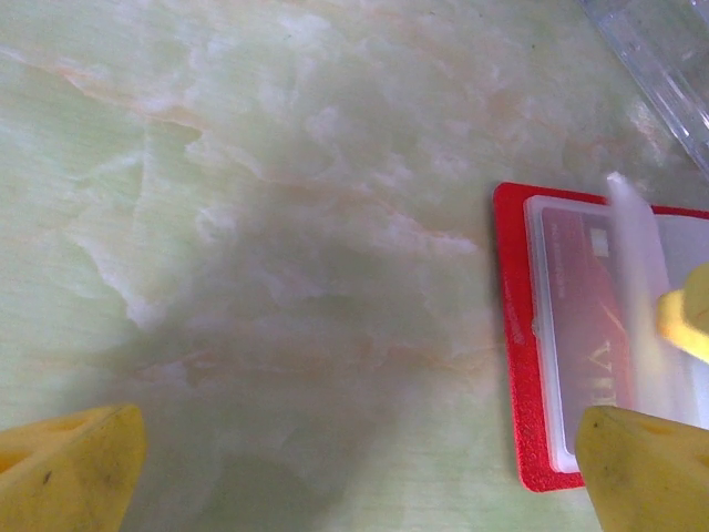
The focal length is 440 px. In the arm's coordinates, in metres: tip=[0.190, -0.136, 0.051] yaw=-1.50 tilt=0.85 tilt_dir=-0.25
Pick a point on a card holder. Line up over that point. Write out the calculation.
Card holder: pixel (513, 333)
Spot straight below the gripper: (315, 399)
Offset right in the image ≈ 0.067 m
Offset up in the image ≈ 0.022 m
Image right, in the arm's axes = (cos(yaw), sin(yaw)) = (cos(-1.50), sin(-1.50)) = (0.071, -0.997)
Image up, in the arm's axes = (-sin(yaw), cos(yaw)) = (0.997, 0.071)
Move = offset right × image right + offset up × image up = 0.067 × (0.071, -0.997) + 0.022 × (0.997, 0.071) = (0.027, -0.065) m
Goal = tip + move = (0.190, -0.136) + (0.027, -0.065) = (0.217, -0.201) m
Distance to move = √(0.027² + (-0.065)²) = 0.070 m
Lined up before the move (within 0.02 m)? 0.070 ≥ 0.02, so no
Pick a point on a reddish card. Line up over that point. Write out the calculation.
Reddish card: pixel (578, 277)
Spot straight below the gripper: (315, 399)
Offset right in the image ≈ 0.093 m
Offset up in the image ≈ 0.044 m
Image right, in the arm's axes = (cos(yaw), sin(yaw)) = (cos(-1.50), sin(-1.50)) = (0.071, -0.997)
Image up, in the arm's axes = (-sin(yaw), cos(yaw)) = (0.997, 0.071)
Move = offset right × image right + offset up × image up = 0.093 × (0.071, -0.997) + 0.044 × (0.997, 0.071) = (0.050, -0.090) m
Goal = tip + move = (0.190, -0.136) + (0.050, -0.090) = (0.240, -0.226) m
Distance to move = √(0.050² + (-0.090)²) = 0.103 m
Lined up before the move (within 0.02 m)? 0.103 ≥ 0.02, so no
